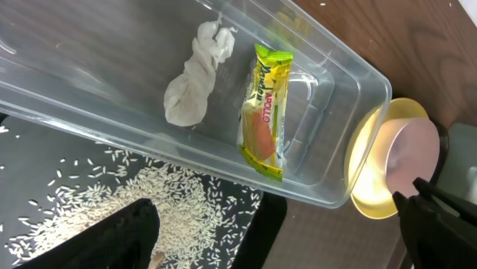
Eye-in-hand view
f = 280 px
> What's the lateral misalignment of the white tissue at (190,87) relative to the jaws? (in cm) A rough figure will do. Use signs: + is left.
7
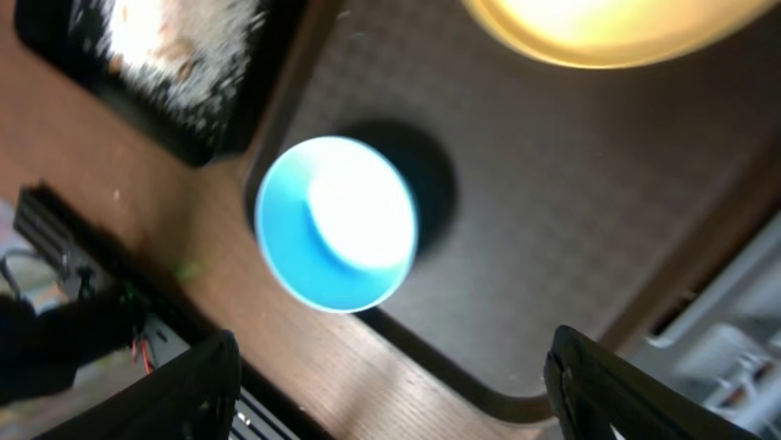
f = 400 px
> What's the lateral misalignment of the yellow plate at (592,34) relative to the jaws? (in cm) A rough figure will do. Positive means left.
-12
